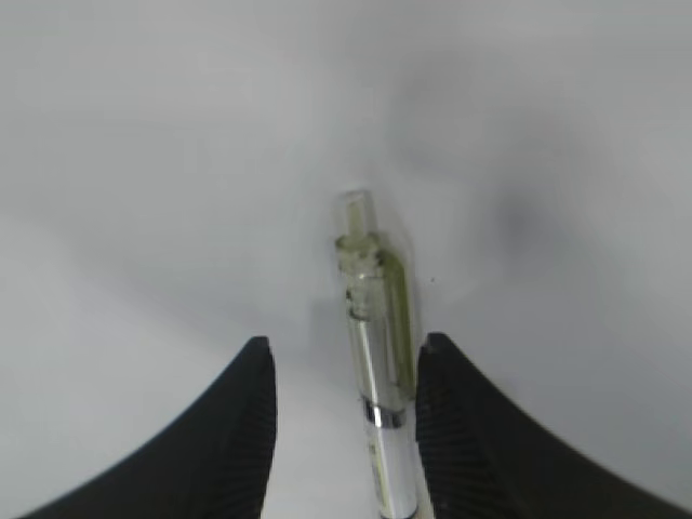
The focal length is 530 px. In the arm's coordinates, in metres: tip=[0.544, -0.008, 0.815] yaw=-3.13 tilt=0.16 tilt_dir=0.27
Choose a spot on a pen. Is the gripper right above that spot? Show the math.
Pen: pixel (378, 389)
Going straight down, the gripper lands at: (350, 319)
Error right in the image: about 0.009 m
Error up in the image: about -0.020 m
Image right, in the arm's axes = (cos(yaw), sin(yaw)) = (cos(-3.13), sin(-3.13)) = (-1.000, -0.012)
Image up, in the arm's axes = (-sin(yaw), cos(yaw)) = (0.012, -1.000)
Move = error right * image right + error up * image up = 0.009 * (-1.000, -0.012) + (-0.020) * (0.012, -1.000) = (-0.009, 0.020) m
Target = tip + move = (0.544, -0.008) + (-0.009, 0.020) = (0.535, 0.012) m
Distance to move = sqrt((-0.009)^2 + 0.020^2) = 0.022 m
Lined up (within 0.02 m)? 0.022 >= 0.02, so no
